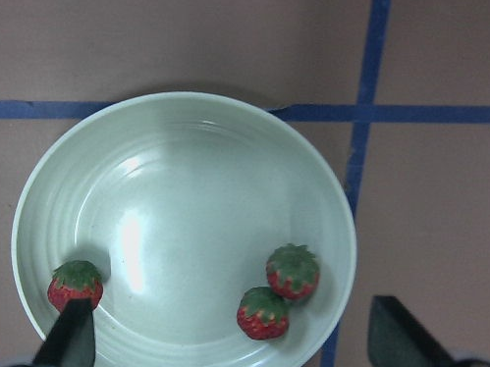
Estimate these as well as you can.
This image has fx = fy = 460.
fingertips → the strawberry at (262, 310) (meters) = 0.113
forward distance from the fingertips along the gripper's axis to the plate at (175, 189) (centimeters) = 11.1
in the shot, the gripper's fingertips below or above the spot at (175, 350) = above
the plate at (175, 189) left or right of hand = left
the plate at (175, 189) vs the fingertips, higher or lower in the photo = higher
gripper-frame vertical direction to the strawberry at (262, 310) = down
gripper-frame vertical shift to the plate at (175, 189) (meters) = up 0.022
